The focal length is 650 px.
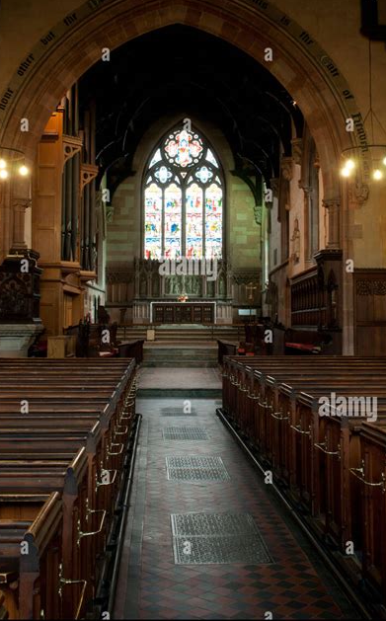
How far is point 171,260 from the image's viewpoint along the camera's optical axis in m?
25.8

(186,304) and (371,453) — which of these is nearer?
(371,453)

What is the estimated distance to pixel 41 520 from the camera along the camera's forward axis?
5.89ft

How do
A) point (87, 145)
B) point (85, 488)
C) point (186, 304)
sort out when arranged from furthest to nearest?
point (186, 304)
point (87, 145)
point (85, 488)

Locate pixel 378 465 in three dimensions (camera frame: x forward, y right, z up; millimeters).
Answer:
(3197, 908, -758)

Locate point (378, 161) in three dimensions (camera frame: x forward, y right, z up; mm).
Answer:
(12180, 3509, 2819)

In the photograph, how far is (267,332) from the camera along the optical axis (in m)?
16.1

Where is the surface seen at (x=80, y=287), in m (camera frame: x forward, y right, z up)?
(17.48, -3.05, 0.62)

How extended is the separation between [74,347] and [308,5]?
27.2 ft

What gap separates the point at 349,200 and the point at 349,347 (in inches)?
109

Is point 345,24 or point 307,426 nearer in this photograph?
point 307,426

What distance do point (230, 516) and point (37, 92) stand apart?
10.1m

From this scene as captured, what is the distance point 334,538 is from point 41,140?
1258cm

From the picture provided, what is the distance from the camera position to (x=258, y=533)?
14.3ft

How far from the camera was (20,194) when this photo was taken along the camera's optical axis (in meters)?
12.4

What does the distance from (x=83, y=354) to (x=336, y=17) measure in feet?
27.4

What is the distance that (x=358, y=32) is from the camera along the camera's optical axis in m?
12.4

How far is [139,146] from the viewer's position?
2625cm

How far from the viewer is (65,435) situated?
3.12m

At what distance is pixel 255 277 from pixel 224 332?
18.8ft

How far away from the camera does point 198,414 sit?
965 centimetres

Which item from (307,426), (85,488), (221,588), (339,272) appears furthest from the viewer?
(339,272)
